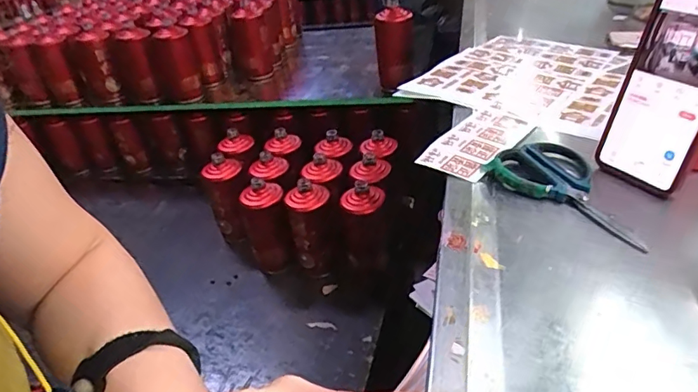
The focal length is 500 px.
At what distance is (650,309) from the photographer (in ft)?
1.11

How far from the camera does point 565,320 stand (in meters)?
0.34

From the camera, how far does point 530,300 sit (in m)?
0.36

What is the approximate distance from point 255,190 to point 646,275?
67.9 cm

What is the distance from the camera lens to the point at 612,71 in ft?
2.36

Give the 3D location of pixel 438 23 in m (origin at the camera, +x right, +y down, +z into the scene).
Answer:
(0.271, -0.523, 1.526)

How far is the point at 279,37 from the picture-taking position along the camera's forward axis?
146.9 centimetres

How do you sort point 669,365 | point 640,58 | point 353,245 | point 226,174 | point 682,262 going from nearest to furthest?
point 669,365, point 682,262, point 640,58, point 353,245, point 226,174

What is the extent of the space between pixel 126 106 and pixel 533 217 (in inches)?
46.90

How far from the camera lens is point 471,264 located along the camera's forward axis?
384 millimetres

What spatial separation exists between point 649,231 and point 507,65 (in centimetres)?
35.6

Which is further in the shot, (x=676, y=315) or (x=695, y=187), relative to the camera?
(x=695, y=187)

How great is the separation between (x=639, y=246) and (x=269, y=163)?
739 mm

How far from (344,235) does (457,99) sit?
0.38 metres

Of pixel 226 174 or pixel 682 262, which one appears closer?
pixel 682 262

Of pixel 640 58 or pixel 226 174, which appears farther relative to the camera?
pixel 226 174

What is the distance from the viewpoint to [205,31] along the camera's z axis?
52.53 inches

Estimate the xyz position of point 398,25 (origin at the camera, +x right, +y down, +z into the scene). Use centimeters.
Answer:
(10.8, -37.0, 108.6)

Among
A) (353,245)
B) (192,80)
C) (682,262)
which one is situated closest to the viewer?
(682,262)

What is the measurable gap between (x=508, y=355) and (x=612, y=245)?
5.81 inches

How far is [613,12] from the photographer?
1029mm

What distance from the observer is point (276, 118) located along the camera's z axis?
50.46 inches

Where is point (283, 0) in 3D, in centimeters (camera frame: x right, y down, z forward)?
(-19.4, -57.7, 148.6)
